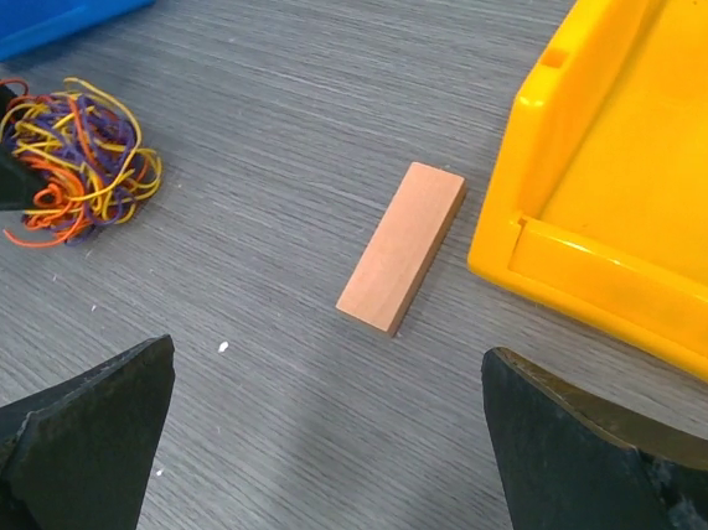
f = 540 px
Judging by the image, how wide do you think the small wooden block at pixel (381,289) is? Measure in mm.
27 mm.

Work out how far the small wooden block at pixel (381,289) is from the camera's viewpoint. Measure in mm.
224 mm.

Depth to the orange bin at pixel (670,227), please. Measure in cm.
21.0 cm.

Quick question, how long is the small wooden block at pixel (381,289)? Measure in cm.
7.4 cm.

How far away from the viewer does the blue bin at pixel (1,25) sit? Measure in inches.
12.6 in.

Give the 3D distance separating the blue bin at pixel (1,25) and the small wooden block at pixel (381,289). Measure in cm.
29.0 cm.

